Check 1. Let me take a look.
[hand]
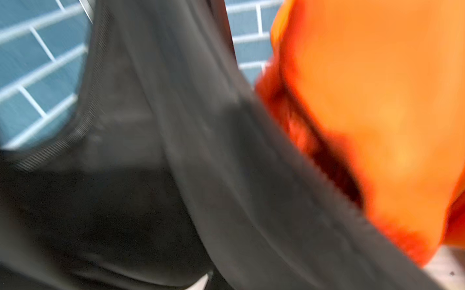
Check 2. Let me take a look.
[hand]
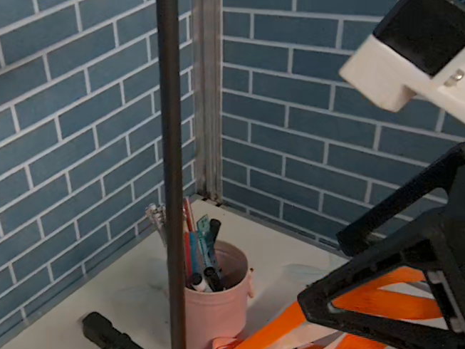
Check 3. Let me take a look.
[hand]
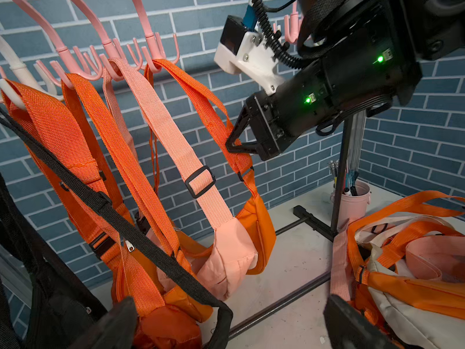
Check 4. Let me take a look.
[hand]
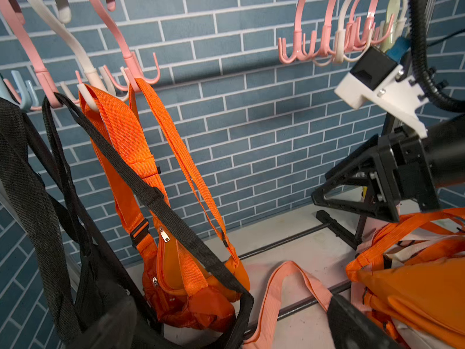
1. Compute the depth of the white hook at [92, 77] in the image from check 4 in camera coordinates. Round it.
25 centimetres
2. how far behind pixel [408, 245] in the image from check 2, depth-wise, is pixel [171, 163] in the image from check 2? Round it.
17 centimetres
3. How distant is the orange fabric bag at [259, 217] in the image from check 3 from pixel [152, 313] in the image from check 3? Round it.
19 centimetres
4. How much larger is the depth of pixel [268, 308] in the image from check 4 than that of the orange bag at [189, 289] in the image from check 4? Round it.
11 centimetres
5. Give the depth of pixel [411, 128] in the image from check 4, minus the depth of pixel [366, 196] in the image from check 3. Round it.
-36 centimetres
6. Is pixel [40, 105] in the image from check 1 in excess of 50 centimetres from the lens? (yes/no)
no
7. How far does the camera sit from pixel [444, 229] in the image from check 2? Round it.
24 centimetres
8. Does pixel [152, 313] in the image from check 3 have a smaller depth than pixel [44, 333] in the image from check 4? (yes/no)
yes
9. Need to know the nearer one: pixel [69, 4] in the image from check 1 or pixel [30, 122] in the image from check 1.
pixel [30, 122] in the image from check 1
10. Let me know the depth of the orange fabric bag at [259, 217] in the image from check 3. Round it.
29 centimetres
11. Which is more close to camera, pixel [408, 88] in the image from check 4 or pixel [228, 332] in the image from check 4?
pixel [408, 88] in the image from check 4
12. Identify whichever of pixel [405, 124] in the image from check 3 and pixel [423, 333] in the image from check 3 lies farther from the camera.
pixel [405, 124] in the image from check 3
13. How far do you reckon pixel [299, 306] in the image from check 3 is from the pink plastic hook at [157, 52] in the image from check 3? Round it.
52 centimetres
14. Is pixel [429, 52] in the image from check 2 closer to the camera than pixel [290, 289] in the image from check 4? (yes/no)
yes
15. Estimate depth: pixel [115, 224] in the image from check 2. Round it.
79 centimetres
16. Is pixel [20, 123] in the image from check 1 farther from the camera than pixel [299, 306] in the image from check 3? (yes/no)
no
